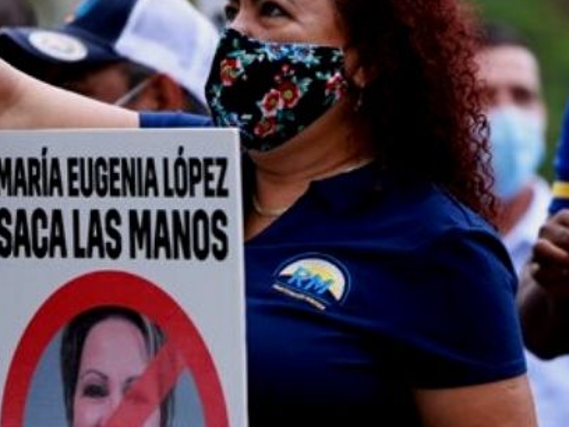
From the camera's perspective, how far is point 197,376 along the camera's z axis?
759cm

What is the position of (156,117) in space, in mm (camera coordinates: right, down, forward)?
(-216, -162, 8882)

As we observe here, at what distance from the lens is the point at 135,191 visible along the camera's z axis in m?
7.79

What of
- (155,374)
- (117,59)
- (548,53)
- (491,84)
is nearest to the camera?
(155,374)

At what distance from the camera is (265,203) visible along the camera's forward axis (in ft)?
27.8

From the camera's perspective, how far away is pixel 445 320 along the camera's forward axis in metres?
8.01

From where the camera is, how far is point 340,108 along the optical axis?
852 cm

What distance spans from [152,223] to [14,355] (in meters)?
0.37

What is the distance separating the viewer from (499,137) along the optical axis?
15755 mm

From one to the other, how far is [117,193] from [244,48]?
2.16ft

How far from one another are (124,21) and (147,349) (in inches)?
138

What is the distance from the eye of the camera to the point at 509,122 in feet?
52.1

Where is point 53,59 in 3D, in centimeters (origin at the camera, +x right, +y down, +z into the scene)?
(-47, -31, 1061)

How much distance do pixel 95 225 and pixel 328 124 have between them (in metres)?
0.75

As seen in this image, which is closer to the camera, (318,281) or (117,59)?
(318,281)

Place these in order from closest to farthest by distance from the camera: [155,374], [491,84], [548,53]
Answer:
[155,374] < [491,84] < [548,53]

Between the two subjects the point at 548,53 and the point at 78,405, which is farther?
the point at 548,53

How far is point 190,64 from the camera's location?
11172mm

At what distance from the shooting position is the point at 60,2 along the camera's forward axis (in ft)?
113

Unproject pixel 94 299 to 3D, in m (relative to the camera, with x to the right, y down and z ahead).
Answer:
(-0.28, 0.13, 7.81)

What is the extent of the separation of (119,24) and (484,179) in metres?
2.54

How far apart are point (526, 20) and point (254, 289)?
23114 mm

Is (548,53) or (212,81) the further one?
(548,53)
